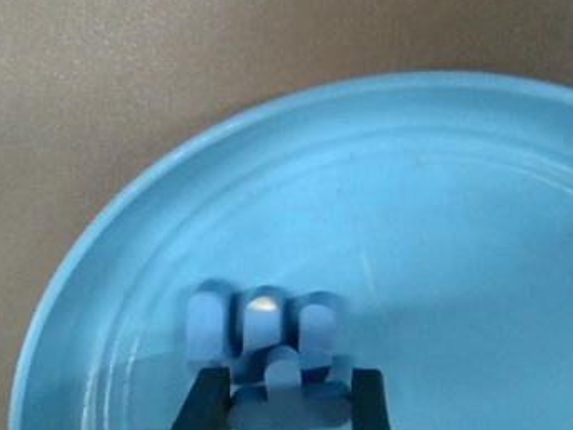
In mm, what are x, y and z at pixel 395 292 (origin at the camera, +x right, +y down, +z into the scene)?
(28, 20, 164)

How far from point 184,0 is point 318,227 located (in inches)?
2.51

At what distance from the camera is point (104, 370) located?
17.1 centimetres

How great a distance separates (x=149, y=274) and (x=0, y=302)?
0.048 metres

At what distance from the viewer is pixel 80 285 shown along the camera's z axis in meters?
0.152

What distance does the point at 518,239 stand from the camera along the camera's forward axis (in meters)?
0.155

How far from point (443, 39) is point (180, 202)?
7.3cm

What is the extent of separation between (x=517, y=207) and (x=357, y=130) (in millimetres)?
44

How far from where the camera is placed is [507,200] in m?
0.152

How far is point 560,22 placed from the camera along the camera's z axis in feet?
0.479

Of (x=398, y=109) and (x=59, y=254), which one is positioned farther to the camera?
(x=59, y=254)

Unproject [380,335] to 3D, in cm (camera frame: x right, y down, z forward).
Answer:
(2.5, 3.1, 16.7)

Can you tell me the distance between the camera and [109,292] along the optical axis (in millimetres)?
162

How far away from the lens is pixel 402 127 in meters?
0.145

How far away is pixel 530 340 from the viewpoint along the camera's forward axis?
0.535 feet

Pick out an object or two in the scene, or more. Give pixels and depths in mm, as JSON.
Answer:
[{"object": "blue cross-shaped letter", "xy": [285, 404], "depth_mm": 156}]
